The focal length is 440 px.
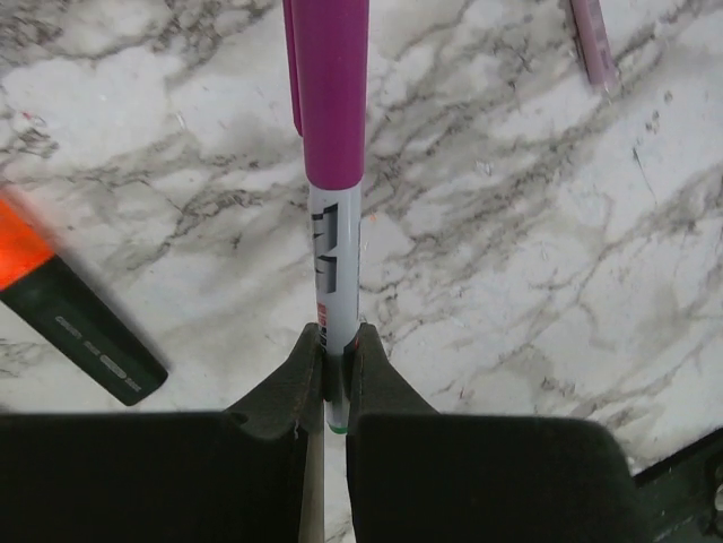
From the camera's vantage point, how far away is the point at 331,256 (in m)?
0.092

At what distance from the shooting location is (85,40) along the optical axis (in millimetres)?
169

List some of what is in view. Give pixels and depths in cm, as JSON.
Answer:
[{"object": "thin grey pen", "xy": [336, 260], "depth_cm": 9.3}, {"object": "orange-tipped marker", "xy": [68, 317], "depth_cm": 18.2}, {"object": "magenta-purple cap", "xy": [330, 91], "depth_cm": 6.8}]

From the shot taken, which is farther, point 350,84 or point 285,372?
point 285,372

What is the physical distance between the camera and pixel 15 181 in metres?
0.176

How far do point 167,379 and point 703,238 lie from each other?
340 mm

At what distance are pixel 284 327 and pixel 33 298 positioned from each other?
10.6cm

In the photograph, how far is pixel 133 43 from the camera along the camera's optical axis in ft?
0.570

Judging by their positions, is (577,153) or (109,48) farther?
(577,153)

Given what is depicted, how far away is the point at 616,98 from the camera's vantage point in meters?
0.242

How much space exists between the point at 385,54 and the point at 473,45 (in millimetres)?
45

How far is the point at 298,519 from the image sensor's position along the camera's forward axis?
6.8 cm

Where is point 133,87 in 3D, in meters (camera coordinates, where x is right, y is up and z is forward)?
(-0.094, 0.077, 0.178)

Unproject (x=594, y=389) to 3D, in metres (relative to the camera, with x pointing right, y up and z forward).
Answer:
(0.159, -0.078, 0.305)

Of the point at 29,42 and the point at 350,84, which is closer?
the point at 350,84

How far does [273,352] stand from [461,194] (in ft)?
0.420

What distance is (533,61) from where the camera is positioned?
0.222 m

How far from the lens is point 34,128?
0.173 metres
